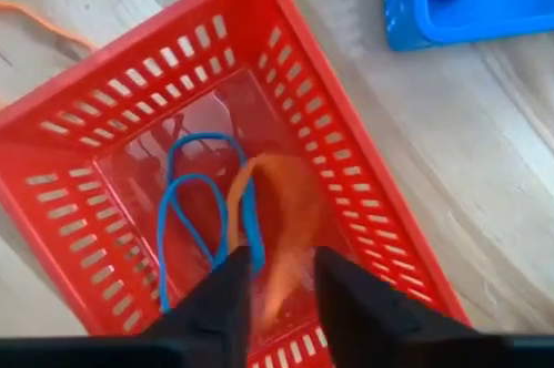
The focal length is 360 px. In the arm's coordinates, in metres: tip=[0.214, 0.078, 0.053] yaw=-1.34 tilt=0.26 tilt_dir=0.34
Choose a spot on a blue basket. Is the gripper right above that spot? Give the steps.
Blue basket: at (429, 21)
Where the gripper would land: (281, 222)
Offset right in the picture ≈ 0.045 m
Offset up in the picture ≈ 0.075 m
Picture right, in the arm's axes = (cos(yaw), sin(yaw)) = (cos(-1.34), sin(-1.34)) = (0.229, -0.973)
Picture up, in the arm's axes = (-sin(yaw), cos(yaw)) = (0.973, 0.229)
Move = offset right × picture right + offset up × picture up = 0.045 × (0.229, -0.973) + 0.075 × (0.973, 0.229) = (0.083, -0.027) m
Goal = tip + move = (0.214, 0.078) + (0.083, -0.027) = (0.297, 0.051) m
Length of the move = √(0.083² + (-0.027)²) = 0.087 m
Lined up (within 0.02 m)? 0.087 ≥ 0.02, so no
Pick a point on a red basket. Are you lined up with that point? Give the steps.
Red basket: at (219, 69)
Where the gripper would land: (281, 222)
Offset right in the picture ≈ -0.027 m
Offset up in the picture ≈ 0.069 m
Picture right, in the arm's axes = (cos(yaw), sin(yaw)) = (cos(-1.34), sin(-1.34)) = (0.229, -0.973)
Picture up, in the arm's axes = (-sin(yaw), cos(yaw)) = (0.973, 0.229)
Move = offset right × picture right + offset up × picture up = -0.027 × (0.229, -0.973) + 0.069 × (0.973, 0.229) = (0.061, 0.042) m
Goal = tip + move = (0.214, 0.078) + (0.061, 0.042) = (0.275, 0.120) m
Length of the move = √(0.061² + 0.042²) = 0.074 m
Lined up (within 0.02 m)? 0.074 ≥ 0.02, so no
